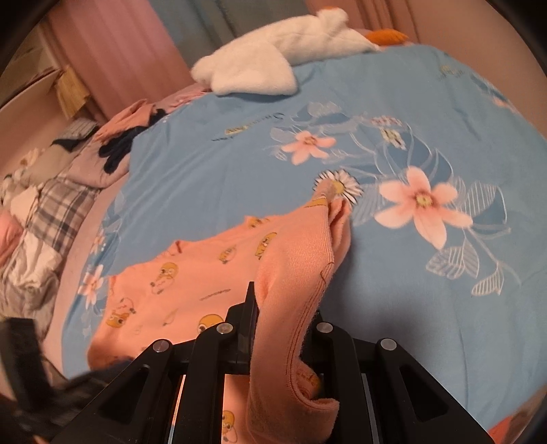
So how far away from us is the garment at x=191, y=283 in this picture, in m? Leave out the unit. 0.214
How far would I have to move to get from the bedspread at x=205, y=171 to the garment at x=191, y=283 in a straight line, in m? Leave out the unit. 0.246
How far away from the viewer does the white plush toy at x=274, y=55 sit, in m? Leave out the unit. 0.387
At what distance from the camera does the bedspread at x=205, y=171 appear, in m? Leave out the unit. 0.381
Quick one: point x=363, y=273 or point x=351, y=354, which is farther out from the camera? point x=363, y=273
